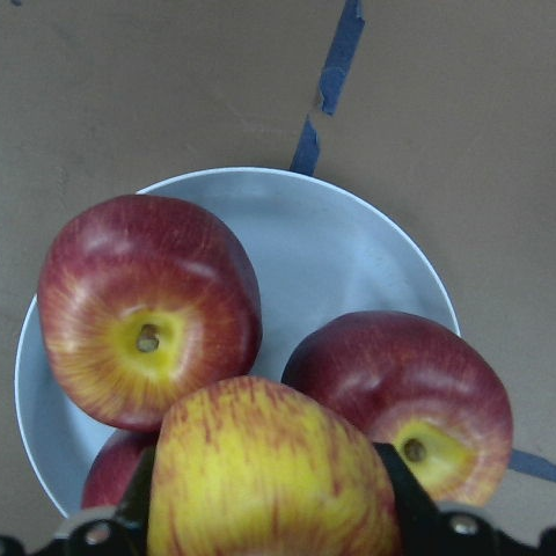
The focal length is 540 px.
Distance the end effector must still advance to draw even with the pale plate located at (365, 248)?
Close to 0.061m.
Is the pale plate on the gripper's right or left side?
I'm going with right.
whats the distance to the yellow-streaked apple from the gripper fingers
About 0.058m from the yellow-streaked apple.
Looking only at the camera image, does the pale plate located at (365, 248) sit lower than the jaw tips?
No.
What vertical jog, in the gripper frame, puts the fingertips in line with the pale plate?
Approximately 0.064m up.
